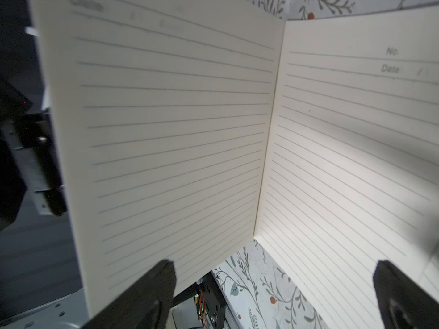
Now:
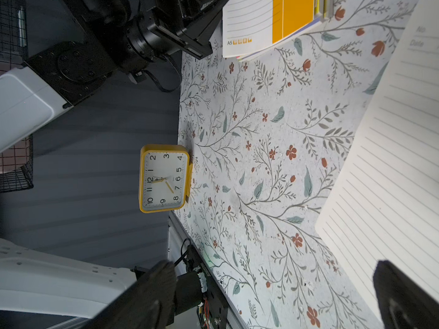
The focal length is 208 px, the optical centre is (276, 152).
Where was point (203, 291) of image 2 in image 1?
[198, 283]
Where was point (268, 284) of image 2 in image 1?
[273, 300]
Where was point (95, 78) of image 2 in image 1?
moved
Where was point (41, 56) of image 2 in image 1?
moved
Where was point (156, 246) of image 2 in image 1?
hidden
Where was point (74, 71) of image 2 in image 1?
moved
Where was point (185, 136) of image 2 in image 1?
hidden
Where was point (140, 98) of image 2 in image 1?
hidden
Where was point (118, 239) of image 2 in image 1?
hidden
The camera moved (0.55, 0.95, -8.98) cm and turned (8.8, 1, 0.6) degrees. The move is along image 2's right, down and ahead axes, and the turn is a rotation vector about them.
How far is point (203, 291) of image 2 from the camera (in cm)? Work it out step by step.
Same point in image 1: (198, 283)
Lens distortion: small, but non-square pixels can throw off triangulation
Depth by eye ≈ 41.6 cm
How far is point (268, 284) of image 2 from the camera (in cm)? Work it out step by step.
Same point in image 1: (273, 300)
Lens distortion: small, but non-square pixels can throw off triangulation
Depth by eye ≈ 28.4 cm
